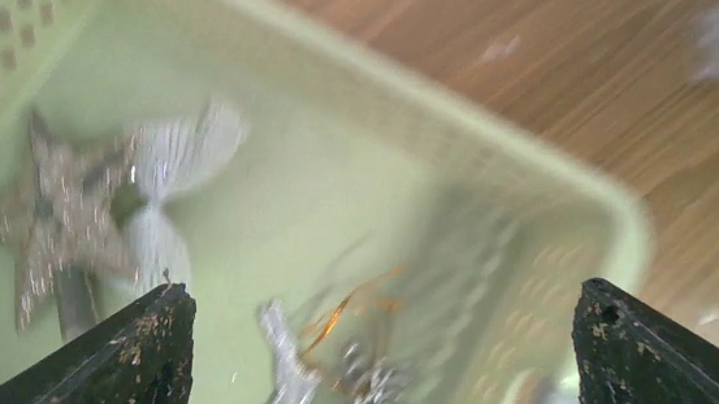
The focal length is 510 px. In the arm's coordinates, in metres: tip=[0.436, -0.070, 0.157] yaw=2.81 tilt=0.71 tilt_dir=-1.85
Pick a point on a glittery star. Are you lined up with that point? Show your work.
Glittery star: at (52, 217)
Going straight down, the gripper lands at: (396, 286)
Offset right in the image ≈ -0.157 m
Offset up in the image ≈ 0.032 m
Image right, in the arm's axes = (cos(yaw), sin(yaw)) = (cos(2.81), sin(2.81)) = (-0.946, 0.326)
Image up, in the arm's axes = (-sin(yaw), cos(yaw)) = (-0.326, -0.946)
Move = offset right × image right + offset up × image up = -0.157 × (-0.946, 0.326) + 0.032 × (-0.326, -0.946) = (0.138, -0.081) m
New position = tip + move = (0.436, -0.070) + (0.138, -0.081) = (0.574, -0.151) m
Distance to move = √(0.138² + (-0.081)²) = 0.160 m
Lined up (within 0.02 m)? 0.160 ≥ 0.02, so no
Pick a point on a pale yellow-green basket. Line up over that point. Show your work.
Pale yellow-green basket: at (364, 172)
Going straight down, the gripper lands at: (396, 286)
Offset right in the image ≈ -0.015 m
Offset up in the image ≈ 0.055 m
Image right, in the arm's axes = (cos(yaw), sin(yaw)) = (cos(2.81), sin(2.81)) = (-0.946, 0.326)
Image up, in the arm's axes = (-sin(yaw), cos(yaw)) = (-0.326, -0.946)
Move = offset right × image right + offset up × image up = -0.015 × (-0.946, 0.326) + 0.055 × (-0.326, -0.946) = (-0.004, -0.057) m
New position = tip + move = (0.436, -0.070) + (-0.004, -0.057) = (0.432, -0.127) m
Distance to move = √((-0.004)² + (-0.057)²) = 0.057 m
Lined up before moving (within 0.02 m)? 0.057 ≥ 0.02, so no
